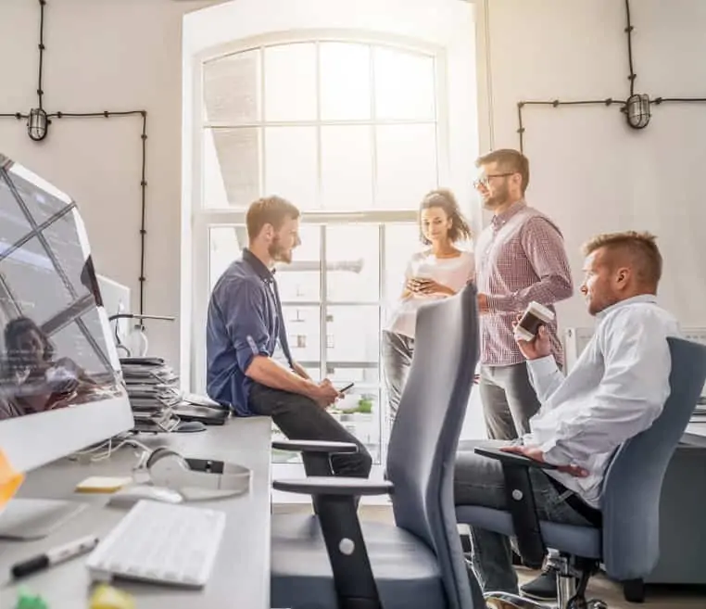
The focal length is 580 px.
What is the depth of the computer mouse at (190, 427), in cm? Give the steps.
Opposite edges: (176, 426), (205, 427)
Actual size parallel to the image plane: about 7.5 cm
Apparent size = sqrt((205 - 176)^2 + (427 - 426)^2) = 29 px
Distance from the camera = focal length * actual size / apparent size = 580 * 7.5 / 29 = 150.0 cm
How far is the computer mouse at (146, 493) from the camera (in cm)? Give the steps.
Opposite edges: (108, 501), (182, 496)
Actual size parallel to the image plane: about 9.8 cm
Apparent size = sqrt((182 - 108)^2 + (501 - 496)^2) = 74 px
Distance from the camera = focal length * actual size / apparent size = 580 * 9.8 / 74 = 76.8 cm
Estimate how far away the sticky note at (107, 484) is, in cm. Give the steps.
Opposite edges: (77, 484), (128, 484)
Actual size parallel to the image plane: about 7.3 cm
Apparent size = 128 - 77 = 51 px
Distance from the camera = focal length * actual size / apparent size = 580 * 7.3 / 51 = 83.0 cm
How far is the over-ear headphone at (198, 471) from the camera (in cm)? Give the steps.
Opposite edges: (145, 467), (248, 490)
Actual size parallel to the image plane: about 15.1 cm
Apparent size = sqrt((248 - 145)^2 + (490 - 467)^2) = 106 px
Distance from the camera = focal length * actual size / apparent size = 580 * 15.1 / 106 = 82.6 cm
